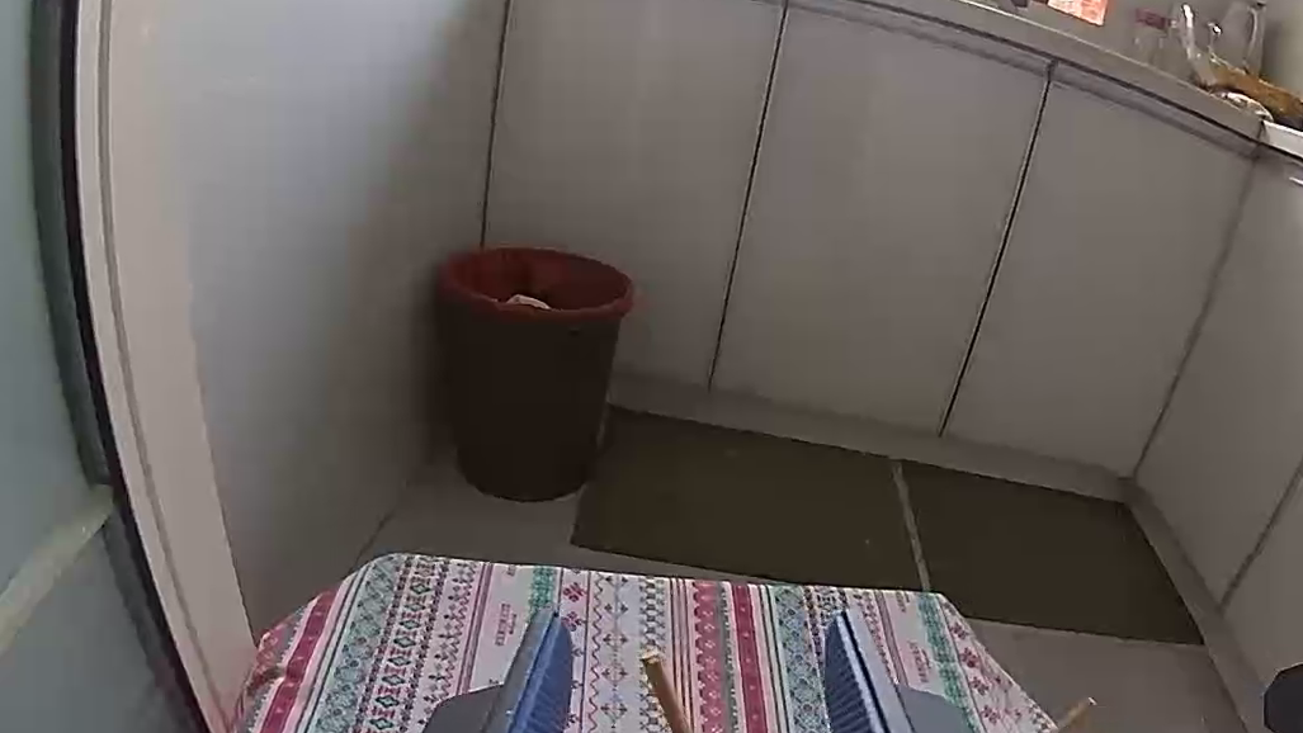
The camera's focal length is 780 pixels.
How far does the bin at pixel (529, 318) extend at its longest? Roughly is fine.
roughly 0.37 m

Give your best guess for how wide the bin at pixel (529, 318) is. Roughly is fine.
roughly 0.23 m

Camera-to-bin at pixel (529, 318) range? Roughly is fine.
roughly 0.94 m

